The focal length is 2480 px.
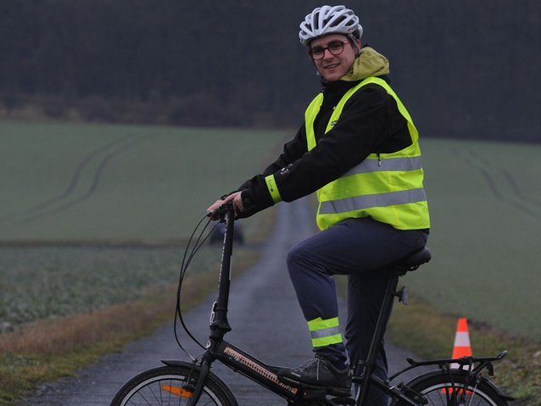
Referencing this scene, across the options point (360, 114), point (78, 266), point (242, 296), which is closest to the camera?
point (360, 114)

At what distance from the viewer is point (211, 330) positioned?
12582 mm

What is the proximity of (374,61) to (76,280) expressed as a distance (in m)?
48.7

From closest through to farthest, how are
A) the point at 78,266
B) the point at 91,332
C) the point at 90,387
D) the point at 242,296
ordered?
the point at 90,387 < the point at 91,332 < the point at 242,296 < the point at 78,266

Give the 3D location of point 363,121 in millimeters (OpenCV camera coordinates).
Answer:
(452, -396, 12059)

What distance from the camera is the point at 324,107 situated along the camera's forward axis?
12.7 meters

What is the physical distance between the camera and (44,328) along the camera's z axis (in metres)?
32.6

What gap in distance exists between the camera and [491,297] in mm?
57053

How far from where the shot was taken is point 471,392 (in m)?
12.7

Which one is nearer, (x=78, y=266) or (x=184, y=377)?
(x=184, y=377)

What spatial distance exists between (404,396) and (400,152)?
127 cm

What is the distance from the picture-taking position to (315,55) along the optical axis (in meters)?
12.5

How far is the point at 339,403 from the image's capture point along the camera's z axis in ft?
41.3

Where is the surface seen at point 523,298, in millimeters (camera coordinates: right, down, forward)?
(5801, 2195, 56666)

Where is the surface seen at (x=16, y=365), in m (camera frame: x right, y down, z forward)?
(-2.47, 1.59, 24.14)

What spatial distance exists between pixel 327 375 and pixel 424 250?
900mm

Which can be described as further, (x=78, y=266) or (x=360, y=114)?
(x=78, y=266)

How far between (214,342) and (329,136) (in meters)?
1.30

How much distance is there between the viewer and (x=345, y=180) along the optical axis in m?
12.4

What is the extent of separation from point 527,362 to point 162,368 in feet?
50.1

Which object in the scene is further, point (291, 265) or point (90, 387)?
point (90, 387)

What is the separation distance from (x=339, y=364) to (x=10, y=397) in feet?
26.6

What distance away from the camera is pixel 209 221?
1312 centimetres
